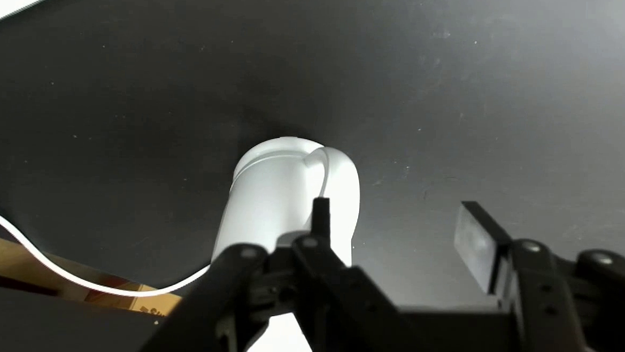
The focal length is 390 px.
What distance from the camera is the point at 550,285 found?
0.10 metres

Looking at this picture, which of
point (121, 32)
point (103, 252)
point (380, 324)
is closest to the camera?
point (380, 324)

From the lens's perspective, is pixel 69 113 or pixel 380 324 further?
pixel 69 113

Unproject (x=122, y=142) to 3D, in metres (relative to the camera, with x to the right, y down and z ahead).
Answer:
(-0.207, -0.037, 0.435)

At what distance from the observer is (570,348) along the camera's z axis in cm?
7.2

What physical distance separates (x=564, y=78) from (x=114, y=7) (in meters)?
0.42

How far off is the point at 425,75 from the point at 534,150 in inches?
6.21

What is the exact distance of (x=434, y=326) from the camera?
0.09m

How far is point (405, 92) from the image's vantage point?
39.0 centimetres

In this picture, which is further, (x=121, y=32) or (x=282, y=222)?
(x=121, y=32)

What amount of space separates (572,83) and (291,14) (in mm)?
280

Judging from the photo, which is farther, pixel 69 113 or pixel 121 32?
pixel 69 113

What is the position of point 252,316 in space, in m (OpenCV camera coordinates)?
(-0.018, 0.041, 0.115)

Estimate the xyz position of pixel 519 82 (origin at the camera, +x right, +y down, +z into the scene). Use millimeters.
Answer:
(204, -92, 380)

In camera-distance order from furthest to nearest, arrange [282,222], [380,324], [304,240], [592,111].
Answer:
[592,111] > [282,222] > [304,240] > [380,324]

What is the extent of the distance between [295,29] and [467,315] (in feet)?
1.04

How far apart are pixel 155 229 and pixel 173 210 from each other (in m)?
0.04

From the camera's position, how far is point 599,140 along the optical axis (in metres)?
0.41

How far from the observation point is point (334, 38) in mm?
362

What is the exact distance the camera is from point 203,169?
455mm

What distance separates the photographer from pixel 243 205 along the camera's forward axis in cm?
35.8

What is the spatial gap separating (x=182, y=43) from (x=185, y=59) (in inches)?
0.60

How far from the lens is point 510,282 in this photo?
0.11 metres
